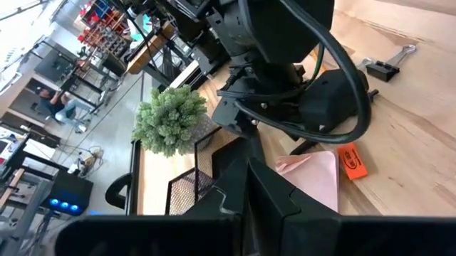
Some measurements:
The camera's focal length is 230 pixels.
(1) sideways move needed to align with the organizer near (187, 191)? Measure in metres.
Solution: left 0.066
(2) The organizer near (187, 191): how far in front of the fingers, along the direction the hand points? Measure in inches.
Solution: 6.2
